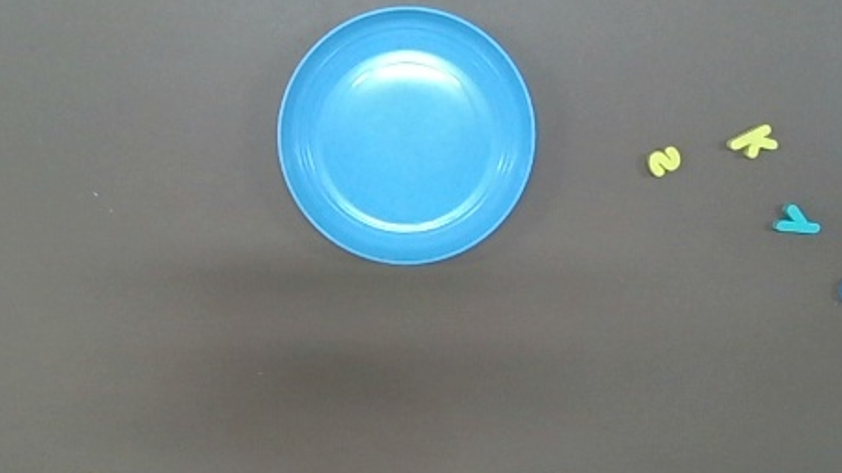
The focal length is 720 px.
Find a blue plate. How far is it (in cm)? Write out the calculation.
Location: (407, 140)
Endpoints: (278, 135), (533, 135)
Apparent size = 533 − 278 = 255 px
Real size ≈ 19.6 cm
Depth = focal length × real size / apparent size = 720 × 19.6 / 255 = 55.3 cm
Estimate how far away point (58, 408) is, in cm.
62.2
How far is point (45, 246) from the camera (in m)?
0.599
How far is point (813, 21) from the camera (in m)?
0.557
